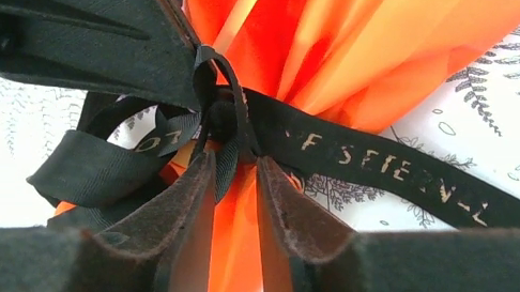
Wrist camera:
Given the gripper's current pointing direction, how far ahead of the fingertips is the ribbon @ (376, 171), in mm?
~17 millimeters.
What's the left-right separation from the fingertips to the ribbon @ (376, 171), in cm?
6.1 centimeters right.
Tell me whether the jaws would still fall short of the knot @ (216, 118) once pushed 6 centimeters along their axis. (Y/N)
N.
